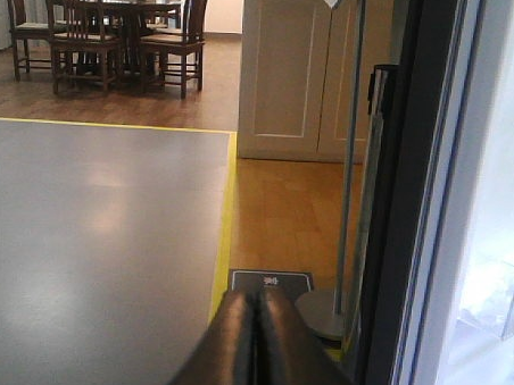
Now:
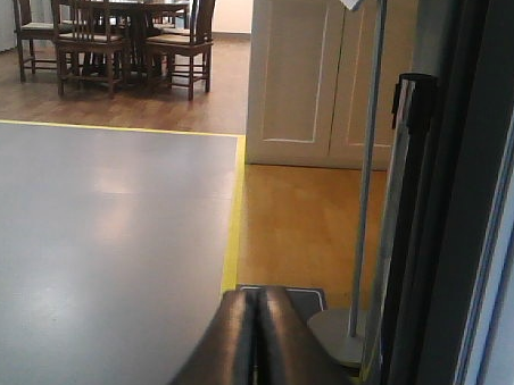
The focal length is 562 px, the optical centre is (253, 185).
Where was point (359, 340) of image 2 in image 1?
[342, 315]
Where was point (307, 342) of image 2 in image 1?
on the gripper
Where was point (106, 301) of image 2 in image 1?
[104, 284]
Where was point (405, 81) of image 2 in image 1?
[378, 71]
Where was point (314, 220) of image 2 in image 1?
[303, 211]
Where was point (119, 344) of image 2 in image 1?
[118, 322]
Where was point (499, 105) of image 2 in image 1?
[434, 75]
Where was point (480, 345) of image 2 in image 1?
[424, 274]
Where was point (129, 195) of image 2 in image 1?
[124, 188]
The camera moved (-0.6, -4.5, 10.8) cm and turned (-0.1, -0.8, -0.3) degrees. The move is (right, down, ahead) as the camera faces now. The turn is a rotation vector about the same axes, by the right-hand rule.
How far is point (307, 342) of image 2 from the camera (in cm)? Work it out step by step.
Same point in image 1: it moves with the camera, so can't triangulate
Depth ≈ 9.3 cm
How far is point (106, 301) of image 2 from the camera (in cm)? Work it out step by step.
Same point in image 1: (104, 284)
Lens distortion: small
Without the rotation = (104, 284) rotated by (0.1, 0.8, 0.3) degrees = (112, 282)
Parallax in y = 282 - 301 = -19 px
Pixels from centre = 282 - 185 = 97 px
Depth = (focal length × move down - pixels from centre × move ahead) / parallax = (562 × (-4.5) - 97 × 10.8) / (-19) = (-2529 - 1047.6) / (-19) = -3576.6 / (-19) = 188.2 cm
